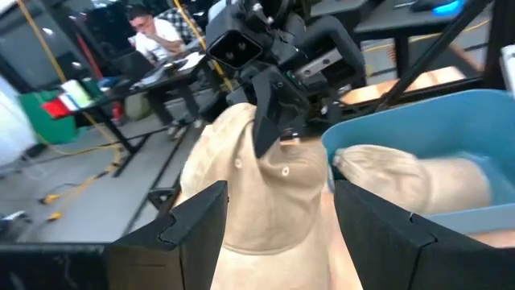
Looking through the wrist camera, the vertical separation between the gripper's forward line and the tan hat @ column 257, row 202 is 6.1 cm down.
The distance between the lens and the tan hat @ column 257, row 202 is 21.5 cm.
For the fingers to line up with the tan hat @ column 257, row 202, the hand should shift 1.2 cm to the left.
